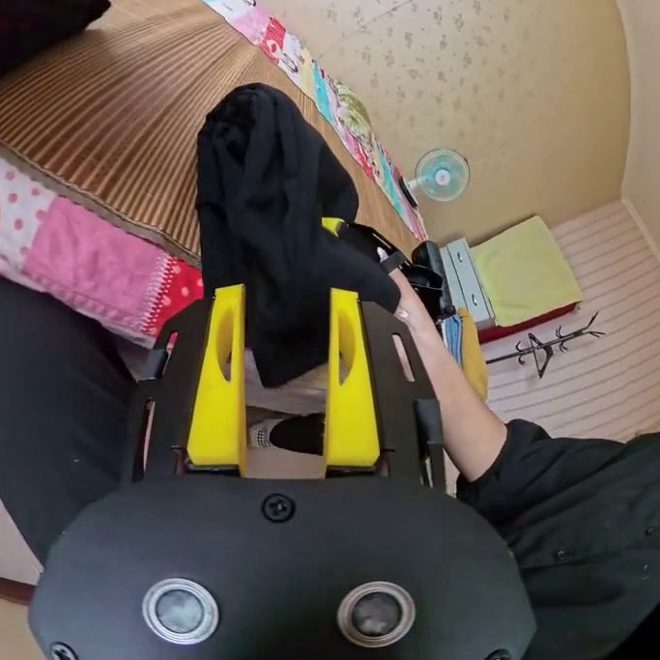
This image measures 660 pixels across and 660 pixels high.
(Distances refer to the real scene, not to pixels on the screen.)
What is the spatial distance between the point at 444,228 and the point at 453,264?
364 mm

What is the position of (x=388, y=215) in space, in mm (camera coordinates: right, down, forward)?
(266, -485, 1107)

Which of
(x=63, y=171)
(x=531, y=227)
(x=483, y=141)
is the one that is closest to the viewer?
(x=63, y=171)

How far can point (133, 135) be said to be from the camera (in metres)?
0.211

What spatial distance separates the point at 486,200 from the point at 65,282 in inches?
113.30

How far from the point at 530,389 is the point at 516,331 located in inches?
22.59

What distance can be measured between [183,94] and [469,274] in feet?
8.806

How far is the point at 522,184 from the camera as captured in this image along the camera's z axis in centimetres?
196.6

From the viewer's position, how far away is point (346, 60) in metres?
1.095

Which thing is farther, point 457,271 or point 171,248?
point 457,271

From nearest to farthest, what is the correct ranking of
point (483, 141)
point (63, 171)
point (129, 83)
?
1. point (63, 171)
2. point (129, 83)
3. point (483, 141)

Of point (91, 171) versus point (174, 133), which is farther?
point (174, 133)

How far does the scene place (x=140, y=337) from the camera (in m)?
0.235

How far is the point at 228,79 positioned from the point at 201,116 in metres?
0.207

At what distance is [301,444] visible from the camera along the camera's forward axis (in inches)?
33.60

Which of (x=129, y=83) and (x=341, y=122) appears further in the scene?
(x=341, y=122)

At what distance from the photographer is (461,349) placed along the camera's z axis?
1001 mm

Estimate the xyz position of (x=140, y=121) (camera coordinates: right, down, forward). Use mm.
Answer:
(-230, -257, 218)

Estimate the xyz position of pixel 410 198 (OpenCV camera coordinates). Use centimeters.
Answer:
(58.0, -88.9, 172.0)

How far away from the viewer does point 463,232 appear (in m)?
2.561

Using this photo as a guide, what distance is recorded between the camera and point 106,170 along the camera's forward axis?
0.596 ft

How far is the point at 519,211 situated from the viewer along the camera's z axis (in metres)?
2.272

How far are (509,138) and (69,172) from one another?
2.582m
